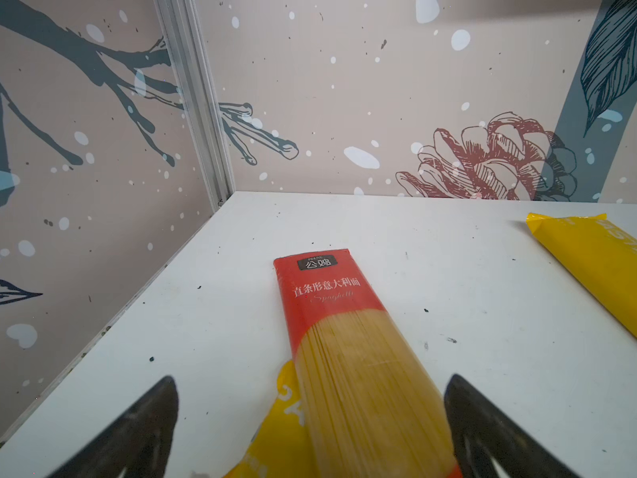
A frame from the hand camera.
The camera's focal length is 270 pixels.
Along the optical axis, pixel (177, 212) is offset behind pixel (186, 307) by sixteen centimetres.
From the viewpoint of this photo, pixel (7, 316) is twenty-three centimetres away.
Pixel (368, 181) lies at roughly forty-nine centimetres from the camera.
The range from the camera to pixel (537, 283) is twenty-nine centimetres.
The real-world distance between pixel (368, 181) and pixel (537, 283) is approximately twenty-eight centimetres.
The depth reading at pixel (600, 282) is twenty-six centimetres.
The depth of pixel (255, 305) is twenty-eight centimetres.
